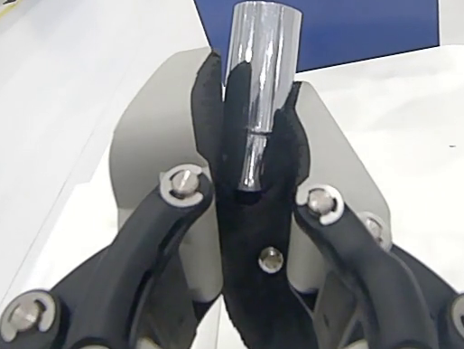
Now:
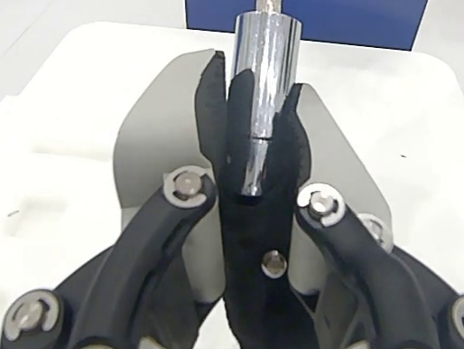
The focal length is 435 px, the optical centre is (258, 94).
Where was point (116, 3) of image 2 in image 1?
hidden
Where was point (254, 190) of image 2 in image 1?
moved
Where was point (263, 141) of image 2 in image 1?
moved
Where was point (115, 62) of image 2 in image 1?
hidden
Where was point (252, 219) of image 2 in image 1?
moved
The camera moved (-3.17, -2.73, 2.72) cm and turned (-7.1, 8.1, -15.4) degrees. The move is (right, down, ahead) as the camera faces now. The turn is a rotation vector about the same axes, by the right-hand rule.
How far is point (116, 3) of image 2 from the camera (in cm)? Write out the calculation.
In image 1: hidden, so can't triangulate
Estimated depth ≈ 188.6 cm
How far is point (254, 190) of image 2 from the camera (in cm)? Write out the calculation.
In image 1: it moved, so can't triangulate
Estimated depth ≈ 10.9 cm
